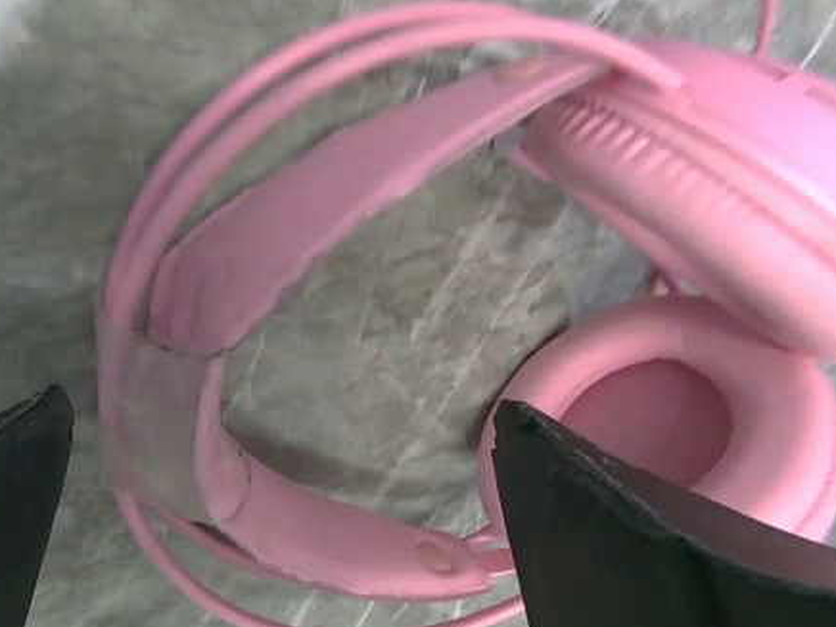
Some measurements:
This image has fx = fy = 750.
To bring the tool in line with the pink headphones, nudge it right.
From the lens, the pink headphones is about 0.158 m away.
